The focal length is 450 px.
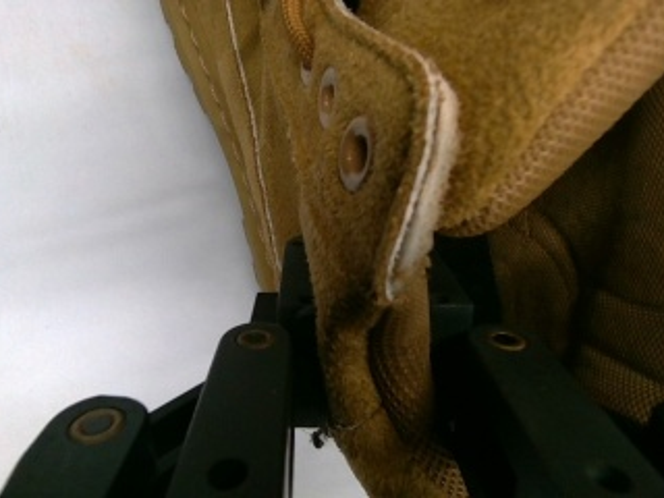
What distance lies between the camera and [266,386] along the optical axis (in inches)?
2.44

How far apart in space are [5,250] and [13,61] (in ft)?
0.237

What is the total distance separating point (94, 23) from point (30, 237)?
0.087 metres

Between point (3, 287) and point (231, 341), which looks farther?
point (3, 287)

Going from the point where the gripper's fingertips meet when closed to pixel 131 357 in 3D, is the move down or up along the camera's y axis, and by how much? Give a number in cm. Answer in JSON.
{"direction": "down", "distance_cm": 3.8}

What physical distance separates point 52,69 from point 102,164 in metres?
0.040

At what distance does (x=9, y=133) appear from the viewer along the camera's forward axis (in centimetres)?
16.8

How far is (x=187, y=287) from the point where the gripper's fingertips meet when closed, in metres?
0.102

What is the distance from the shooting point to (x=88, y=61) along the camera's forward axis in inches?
6.77

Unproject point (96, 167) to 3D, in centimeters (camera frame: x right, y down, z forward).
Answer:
(-9.4, -3.3, 17.6)

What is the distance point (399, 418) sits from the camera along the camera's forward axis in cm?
7.2

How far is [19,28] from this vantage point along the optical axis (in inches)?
6.50

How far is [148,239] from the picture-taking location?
18.4 centimetres

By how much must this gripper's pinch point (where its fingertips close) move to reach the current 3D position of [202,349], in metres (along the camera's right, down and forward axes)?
(-0.062, 0.036, 0.080)

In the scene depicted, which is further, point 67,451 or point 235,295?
point 235,295

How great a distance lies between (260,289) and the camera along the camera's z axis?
197 mm

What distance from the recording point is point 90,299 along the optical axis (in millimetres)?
180

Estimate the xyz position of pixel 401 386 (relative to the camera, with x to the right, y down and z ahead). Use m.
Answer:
(0.011, 0.021, 0.070)

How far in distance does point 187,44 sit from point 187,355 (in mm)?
124

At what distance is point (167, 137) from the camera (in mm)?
182

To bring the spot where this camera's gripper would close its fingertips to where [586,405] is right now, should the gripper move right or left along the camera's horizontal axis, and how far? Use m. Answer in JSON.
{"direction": "right", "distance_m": 0.027}

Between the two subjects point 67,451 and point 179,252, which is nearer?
point 67,451

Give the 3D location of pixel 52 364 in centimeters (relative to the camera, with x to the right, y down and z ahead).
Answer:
(-11.4, 4.7, 17.9)

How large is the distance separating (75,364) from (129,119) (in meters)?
0.102

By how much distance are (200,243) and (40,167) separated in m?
0.068
